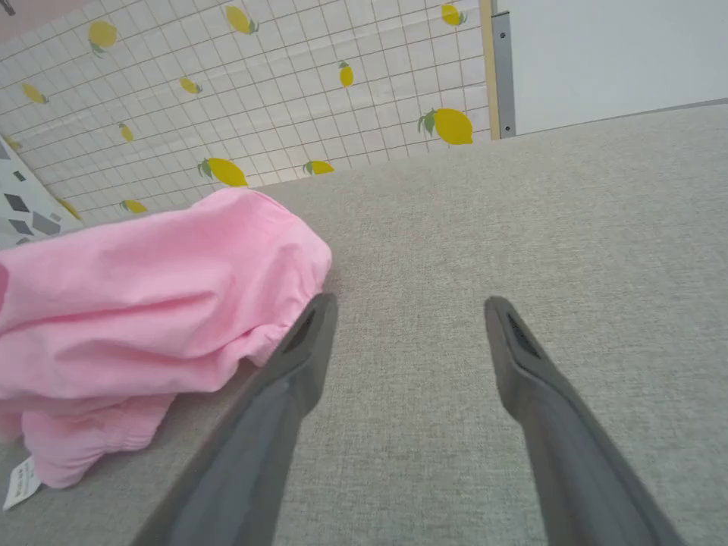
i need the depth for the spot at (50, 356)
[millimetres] 156
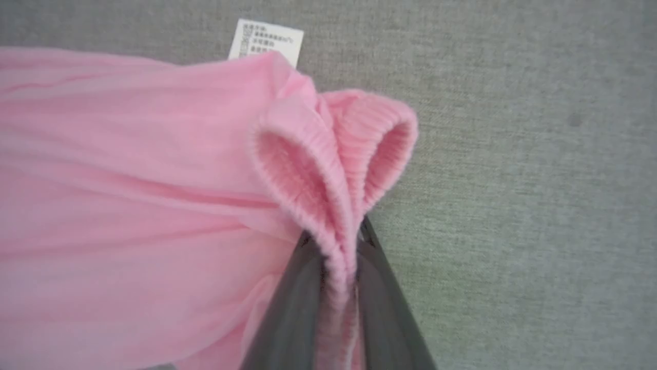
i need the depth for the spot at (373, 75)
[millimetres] 94
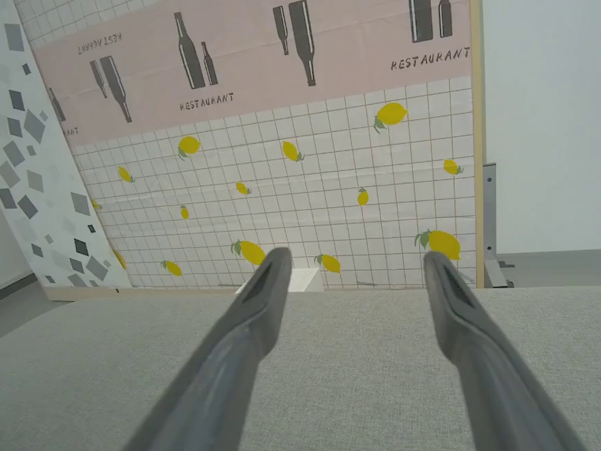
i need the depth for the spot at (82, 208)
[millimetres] 1270
